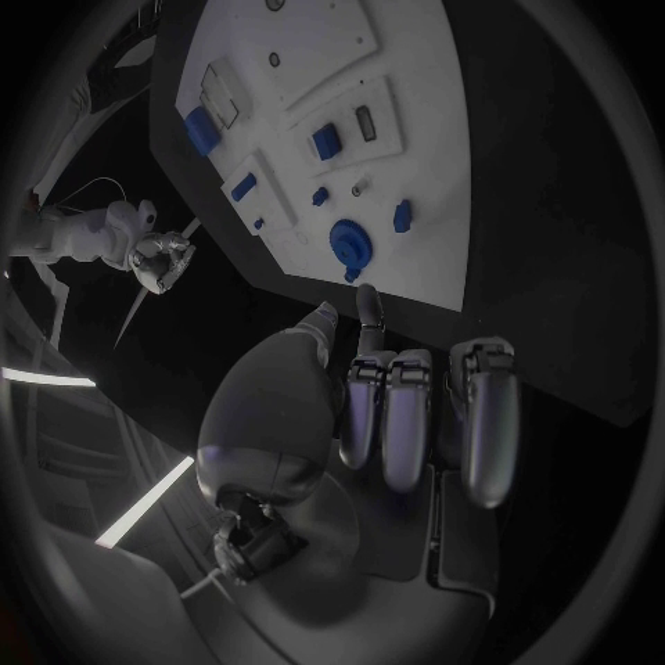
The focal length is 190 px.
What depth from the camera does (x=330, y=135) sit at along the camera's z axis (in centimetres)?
13.0

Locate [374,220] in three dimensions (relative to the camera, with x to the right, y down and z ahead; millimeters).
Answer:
(45, -102, 199)

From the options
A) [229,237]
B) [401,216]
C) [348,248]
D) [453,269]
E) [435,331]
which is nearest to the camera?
[401,216]

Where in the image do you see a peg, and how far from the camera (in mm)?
[349,245], 225 mm

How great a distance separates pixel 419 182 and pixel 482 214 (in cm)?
6.1

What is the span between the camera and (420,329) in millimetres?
302

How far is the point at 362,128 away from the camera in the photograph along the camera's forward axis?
0.389 feet

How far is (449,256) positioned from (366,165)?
0.363ft

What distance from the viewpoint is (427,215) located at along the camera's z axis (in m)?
0.154

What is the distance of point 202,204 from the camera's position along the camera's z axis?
1.397ft

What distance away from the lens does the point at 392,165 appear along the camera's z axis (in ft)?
0.453

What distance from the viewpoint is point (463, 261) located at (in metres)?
0.161

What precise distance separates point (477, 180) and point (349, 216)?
14.5 cm

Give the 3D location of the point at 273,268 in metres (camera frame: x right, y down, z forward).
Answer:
(-0.167, -0.142, 0.488)

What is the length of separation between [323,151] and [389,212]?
8.3cm

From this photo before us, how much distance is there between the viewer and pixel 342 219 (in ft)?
0.737

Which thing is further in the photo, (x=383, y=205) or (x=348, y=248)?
(x=348, y=248)

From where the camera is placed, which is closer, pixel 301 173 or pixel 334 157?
pixel 334 157
